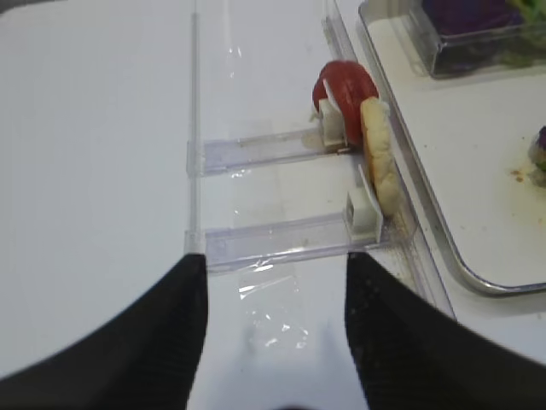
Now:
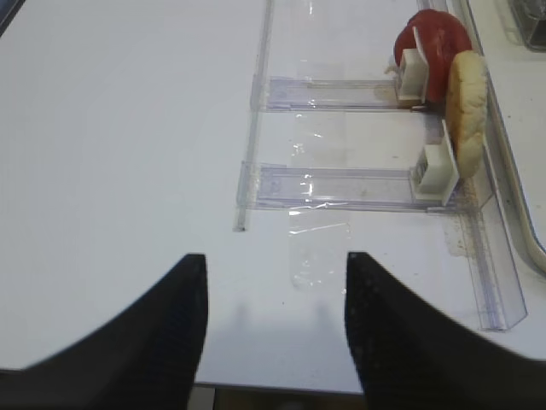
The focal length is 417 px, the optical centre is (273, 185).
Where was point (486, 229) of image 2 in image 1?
[420, 257]
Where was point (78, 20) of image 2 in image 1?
[8, 115]
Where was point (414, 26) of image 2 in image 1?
[324, 78]
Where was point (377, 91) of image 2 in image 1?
[304, 140]
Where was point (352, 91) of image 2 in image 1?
[282, 144]
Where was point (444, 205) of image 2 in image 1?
[378, 242]
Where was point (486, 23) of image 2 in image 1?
[393, 60]
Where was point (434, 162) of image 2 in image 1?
[359, 205]
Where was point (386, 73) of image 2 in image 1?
[310, 120]
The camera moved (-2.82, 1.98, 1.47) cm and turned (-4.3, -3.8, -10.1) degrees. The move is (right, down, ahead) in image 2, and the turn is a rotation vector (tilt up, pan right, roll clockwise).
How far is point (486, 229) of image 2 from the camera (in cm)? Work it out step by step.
Same point in image 1: (420, 257)
Lens distortion: small
Without the rotation = (420, 257) rotated by (4.3, 3.8, 10.1) degrees = (437, 254)
Parallax in x = 437 - 486 = -49 px
Pixels from centre = 437 - 273 = 164 px
Depth = (focal length * move right - pixels from centre * move ahead) / parallax = (417 * (-2.82) - 164 * 1.47) / (-49) = (-1175.94 - 241.08) / (-49) = -1417.02 / (-49) = 28.9 cm
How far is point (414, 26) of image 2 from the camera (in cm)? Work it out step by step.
Same point in image 1: (324, 78)
Lens distortion: small
Without the rotation = (324, 78) rotated by (4.3, 3.8, 10.1) degrees = (375, 56)
Parallax in x = 375 - 414 = -39 px
Pixels from centre = 375 - 273 = 102 px
Depth = (focal length * move right - pixels from centre * move ahead) / parallax = (417 * (-2.82) - 102 * 1.47) / (-39) = (-1175.94 - 149.94) / (-39) = -1325.88 / (-39) = 34.0 cm
